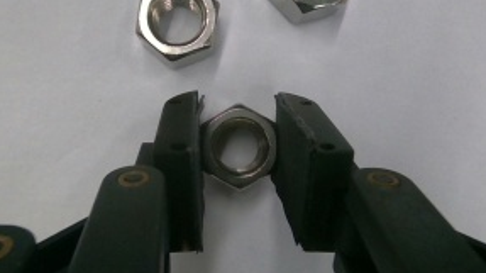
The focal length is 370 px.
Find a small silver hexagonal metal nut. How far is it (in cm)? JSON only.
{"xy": [237, 119], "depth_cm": 9.8}
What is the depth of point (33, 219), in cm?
10.9
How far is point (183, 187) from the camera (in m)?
0.082
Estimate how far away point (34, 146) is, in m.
0.108
